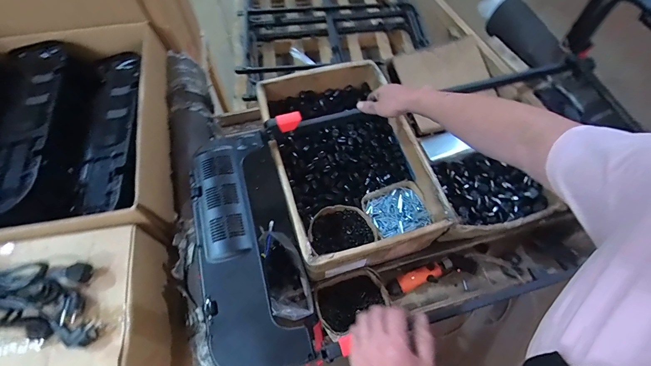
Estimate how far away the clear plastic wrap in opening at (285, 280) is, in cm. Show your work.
Opposite edges: (276, 231), (295, 321)
Real size across the view: about 21.2 cm
Apparent size = sqrt((295 - 276)^2 + (321 - 231)^2) = 92 px
Focal length: about 320 px
Depth = focal length * real size / apparent size = 320 * 21.2 / 92 = 73.7 cm
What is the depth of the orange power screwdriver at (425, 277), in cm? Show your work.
Opposite edges: (386, 287), (474, 260)
Real size across the view: about 23.7 cm
Apparent size = sqrt((474 - 386)^2 + (287 - 260)^2) = 92 px
Depth = focal length * real size / apparent size = 320 * 23.7 / 92 = 82.4 cm
